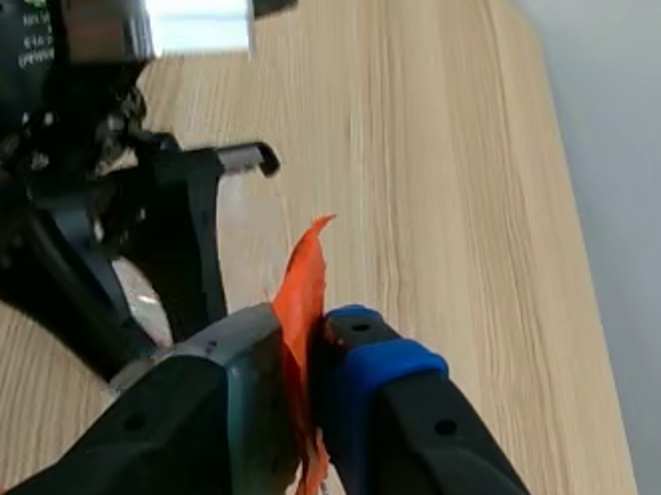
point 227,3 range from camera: 9.4 in
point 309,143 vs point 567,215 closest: point 309,143
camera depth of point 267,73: 24.6 in
